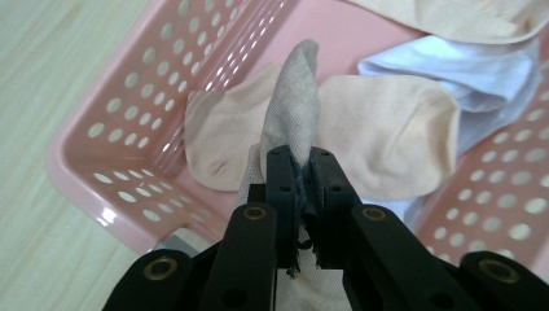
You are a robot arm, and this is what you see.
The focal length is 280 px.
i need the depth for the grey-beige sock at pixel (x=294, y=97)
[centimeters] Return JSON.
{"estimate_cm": 11.3}

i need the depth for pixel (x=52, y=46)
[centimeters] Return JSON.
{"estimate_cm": 21.0}

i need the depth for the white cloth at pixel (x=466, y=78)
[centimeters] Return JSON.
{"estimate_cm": 17.1}

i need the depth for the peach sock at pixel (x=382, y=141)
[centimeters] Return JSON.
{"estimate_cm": 17.9}

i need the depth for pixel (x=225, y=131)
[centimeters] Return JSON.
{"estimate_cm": 19.9}

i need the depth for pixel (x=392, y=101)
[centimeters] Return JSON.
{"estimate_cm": 17.6}

